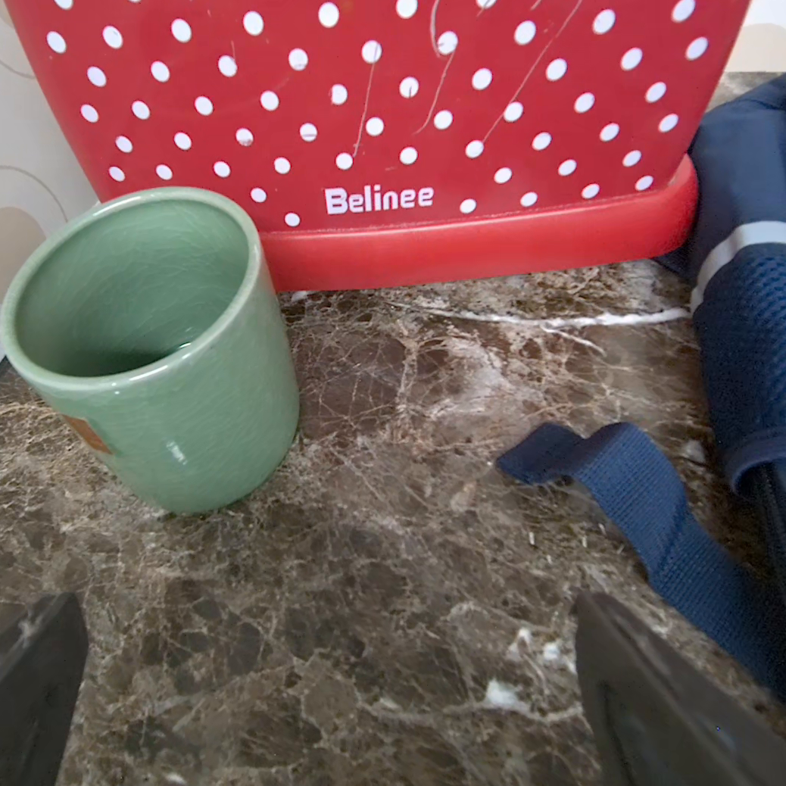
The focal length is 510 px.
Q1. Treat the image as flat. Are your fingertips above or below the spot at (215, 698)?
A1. above

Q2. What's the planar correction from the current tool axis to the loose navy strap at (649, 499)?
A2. right by 10.1 cm / down by 2.8 cm

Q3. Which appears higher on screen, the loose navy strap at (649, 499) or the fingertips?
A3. the loose navy strap at (649, 499)

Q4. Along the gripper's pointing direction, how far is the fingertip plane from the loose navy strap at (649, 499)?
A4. 5.7 cm

